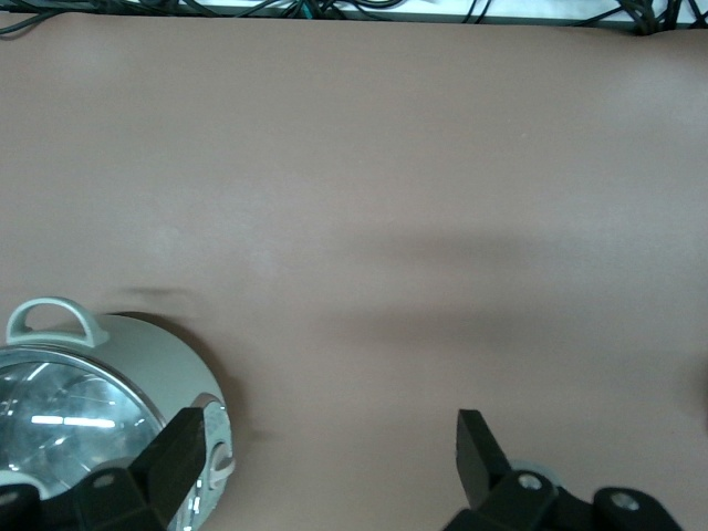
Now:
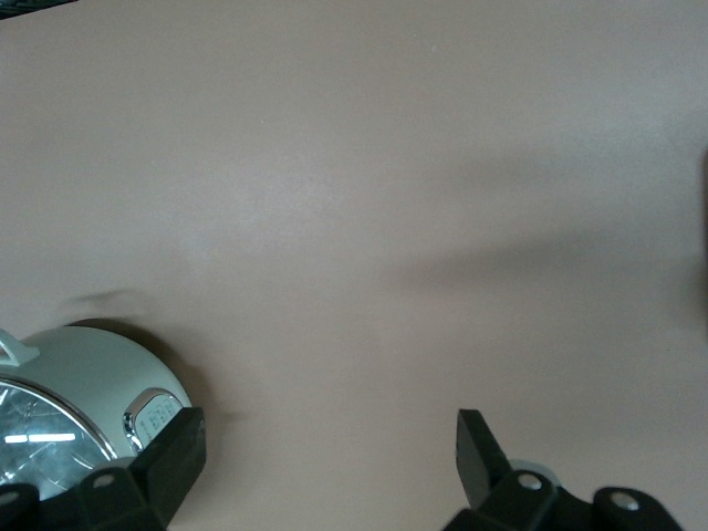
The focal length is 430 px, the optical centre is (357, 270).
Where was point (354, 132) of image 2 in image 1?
[441, 188]
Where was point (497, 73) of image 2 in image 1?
[571, 166]
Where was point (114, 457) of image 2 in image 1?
hidden
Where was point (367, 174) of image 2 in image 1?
[445, 227]
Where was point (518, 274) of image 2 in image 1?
[559, 342]
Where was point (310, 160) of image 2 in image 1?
[395, 205]
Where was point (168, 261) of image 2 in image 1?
[236, 270]
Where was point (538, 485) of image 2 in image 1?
on the gripper
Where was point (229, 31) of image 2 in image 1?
[348, 76]
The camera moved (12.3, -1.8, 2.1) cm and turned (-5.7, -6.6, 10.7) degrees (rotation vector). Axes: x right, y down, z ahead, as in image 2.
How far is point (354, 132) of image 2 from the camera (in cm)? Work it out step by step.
Match in image 1: (441, 188)
Lens distortion: small
With the camera's turn undone = (441, 188) rotated by (5.7, 6.6, -10.7) degrees = (475, 120)
Parallax in x = 475 − 354 = 121 px
Pixels from centre = 475 − 357 = 118 px
Depth = (focal length × move right − pixels from centre × move ahead) ÷ parallax = (430 × 12.3 − 118 × 2.1) ÷ 121 = (5289 − 247.8) ÷ 121 = 5041.2 ÷ 121 = 41.7 cm
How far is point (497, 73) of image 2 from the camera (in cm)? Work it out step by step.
Match in image 1: (571, 166)
Lens distortion: small
With the camera's turn undone = (571, 166) rotated by (5.7, 6.6, -10.7) degrees = (615, 64)
Parallax in x = 615 − 497 = 118 px
Pixels from centre = 615 − 357 = 258 px
Depth = (focal length × move right − pixels from centre × move ahead) ÷ parallax = (430 × 12.3 − 258 × 2.1) ÷ 118 = (5289 − 541.8) ÷ 118 = 4747.2 ÷ 118 = 40.2 cm
